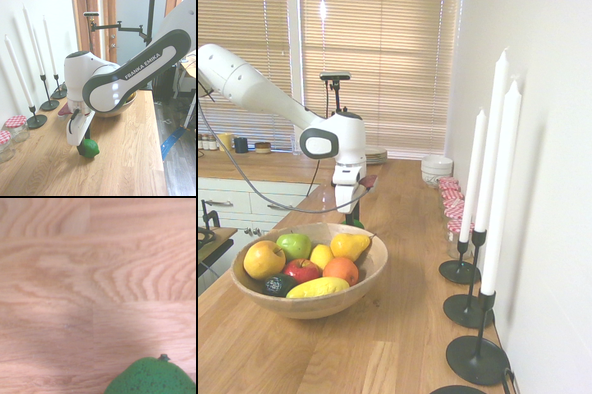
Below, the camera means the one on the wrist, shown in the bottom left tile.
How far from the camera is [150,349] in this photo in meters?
0.168

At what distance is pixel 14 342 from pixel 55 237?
7.9 centimetres

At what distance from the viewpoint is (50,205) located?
0.174m

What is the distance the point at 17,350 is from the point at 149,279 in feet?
0.340

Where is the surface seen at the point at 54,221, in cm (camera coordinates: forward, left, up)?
(17.4, 3.1, 5.2)

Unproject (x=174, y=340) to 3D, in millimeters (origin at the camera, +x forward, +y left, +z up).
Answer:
(167, -51, -30)

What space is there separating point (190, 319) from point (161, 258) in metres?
0.045

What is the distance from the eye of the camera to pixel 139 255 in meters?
0.171

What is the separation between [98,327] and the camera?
16.9 centimetres

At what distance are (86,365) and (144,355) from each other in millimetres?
40

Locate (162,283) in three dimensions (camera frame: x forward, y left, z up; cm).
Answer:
(16.9, -4.4, 0.9)

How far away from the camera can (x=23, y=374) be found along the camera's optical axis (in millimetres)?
172

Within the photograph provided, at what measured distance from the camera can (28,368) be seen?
172mm

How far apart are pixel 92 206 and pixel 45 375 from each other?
0.398ft

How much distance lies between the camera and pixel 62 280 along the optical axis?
172 mm

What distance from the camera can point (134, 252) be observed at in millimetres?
171

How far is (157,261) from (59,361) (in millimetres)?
96

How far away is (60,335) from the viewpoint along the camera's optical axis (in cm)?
17.1
